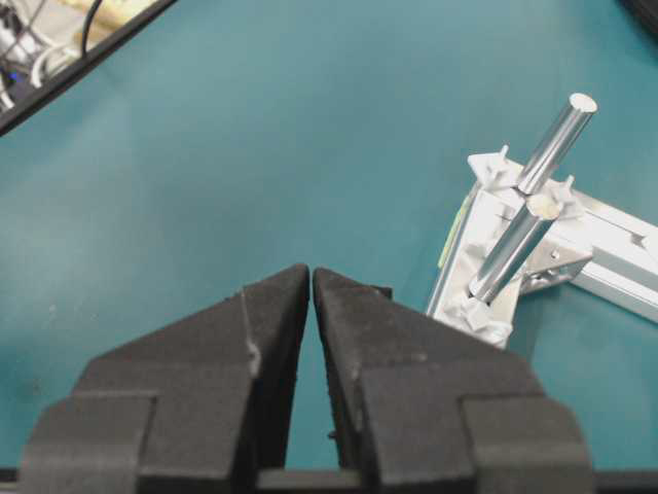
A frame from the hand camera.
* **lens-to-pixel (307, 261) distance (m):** 0.29
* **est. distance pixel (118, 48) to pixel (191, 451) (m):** 0.32
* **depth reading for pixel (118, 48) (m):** 0.35
